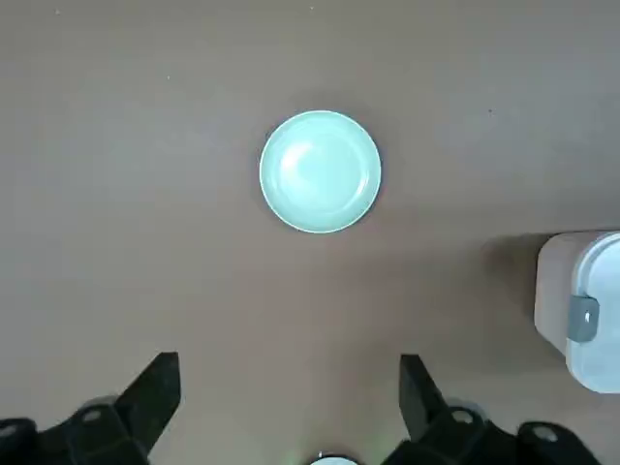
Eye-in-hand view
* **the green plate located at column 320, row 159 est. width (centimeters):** 19.9
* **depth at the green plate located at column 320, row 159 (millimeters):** 634
